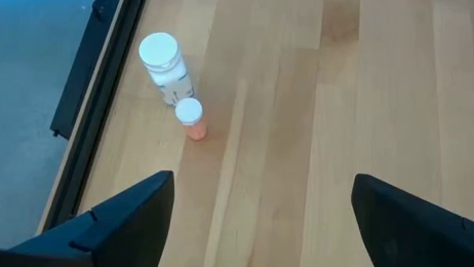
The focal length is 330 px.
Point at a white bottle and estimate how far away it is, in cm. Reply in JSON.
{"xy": [160, 53], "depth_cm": 32.7}
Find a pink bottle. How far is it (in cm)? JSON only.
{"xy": [189, 107], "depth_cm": 32.9}
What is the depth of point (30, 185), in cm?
121.3
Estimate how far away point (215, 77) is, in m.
0.410
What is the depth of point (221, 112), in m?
0.393
